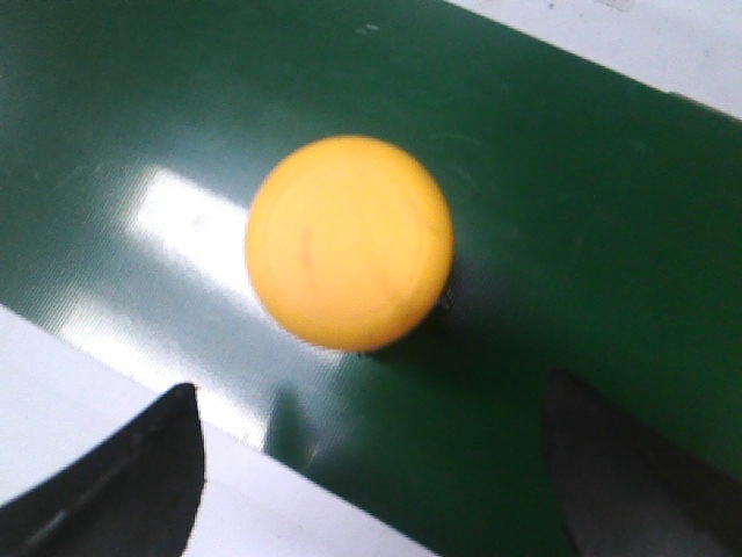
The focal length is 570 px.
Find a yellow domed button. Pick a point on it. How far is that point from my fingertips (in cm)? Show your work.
Where the fingertips would meet: pixel (381, 422), depth ≈ 11.7 cm
Yellow domed button: pixel (349, 244), depth ≈ 10.4 cm
Ahead = object depth - fingertip depth = 10.4 - 11.7 = -1.3 cm
Right of the fingertips ≈ -0.6 cm
Down from the fingertips ≈ -3.6 cm
Total distance = √(ahead² + right² + down²) = √((-1.3)² + (-0.6)² + (-3.6)²) = 3.9 cm
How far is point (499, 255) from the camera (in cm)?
17.0
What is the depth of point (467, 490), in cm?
16.3
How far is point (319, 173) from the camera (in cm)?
10.7
